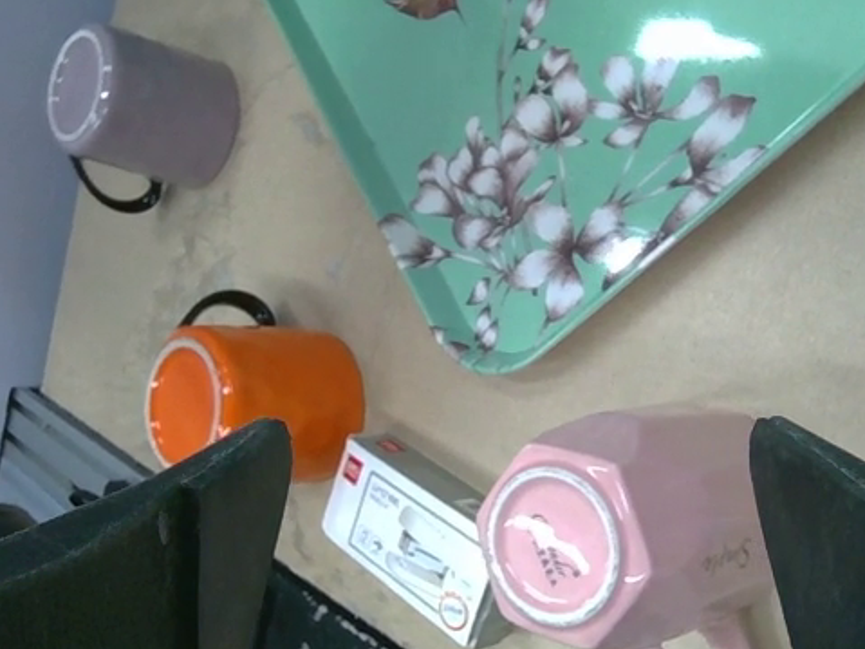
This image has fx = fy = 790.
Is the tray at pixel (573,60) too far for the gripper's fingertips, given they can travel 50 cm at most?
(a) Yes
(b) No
b
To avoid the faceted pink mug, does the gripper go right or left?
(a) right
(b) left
b
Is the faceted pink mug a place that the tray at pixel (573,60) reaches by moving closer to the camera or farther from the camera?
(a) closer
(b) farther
a
